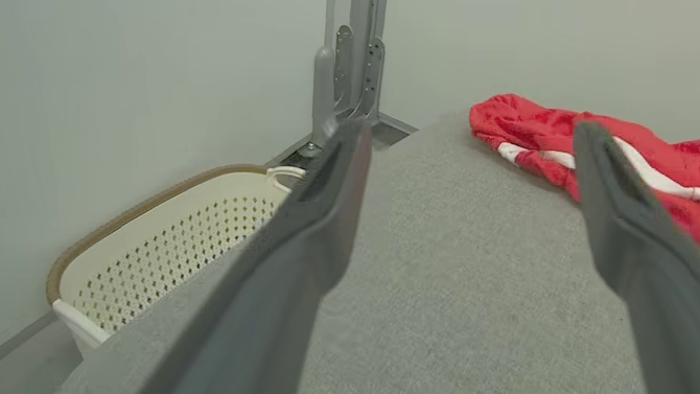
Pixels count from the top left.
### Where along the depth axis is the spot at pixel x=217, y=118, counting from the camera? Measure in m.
About 0.692 meters

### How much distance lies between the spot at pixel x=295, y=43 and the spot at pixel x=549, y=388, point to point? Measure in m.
About 0.623 meters

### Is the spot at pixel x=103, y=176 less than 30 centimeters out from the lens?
No

